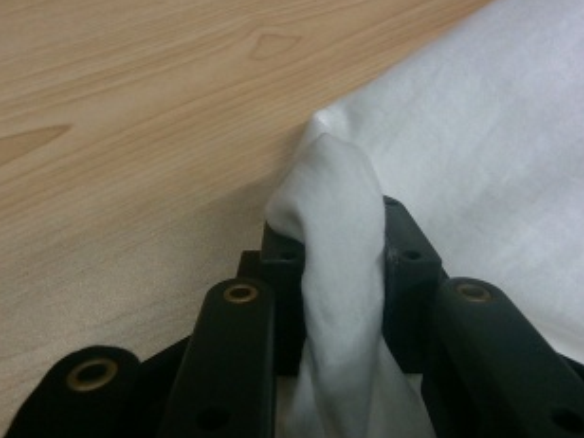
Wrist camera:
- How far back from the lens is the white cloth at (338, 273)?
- About 0.080 meters
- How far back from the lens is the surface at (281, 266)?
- About 0.079 meters
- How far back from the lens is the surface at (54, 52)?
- About 0.138 meters
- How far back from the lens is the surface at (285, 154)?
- About 0.128 meters
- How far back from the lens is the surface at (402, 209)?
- About 0.092 meters
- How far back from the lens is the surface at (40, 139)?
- About 0.123 meters
